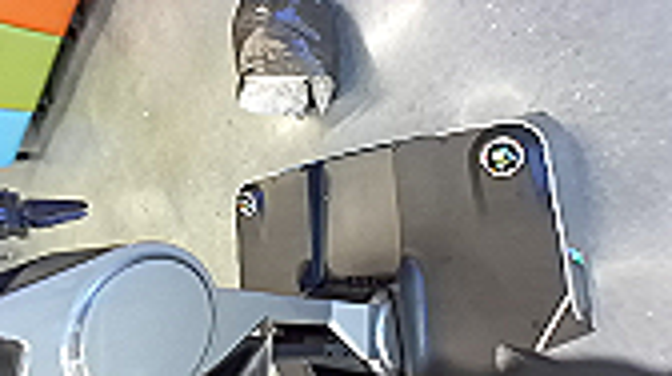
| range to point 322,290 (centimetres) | 66.6 |
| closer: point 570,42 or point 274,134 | point 570,42 |
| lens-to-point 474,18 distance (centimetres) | 79.4 |
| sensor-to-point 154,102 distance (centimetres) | 151.7 |
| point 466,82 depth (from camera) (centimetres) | 80.9 |
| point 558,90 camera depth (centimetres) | 71.3 |
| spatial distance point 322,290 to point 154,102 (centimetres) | 125.1 |
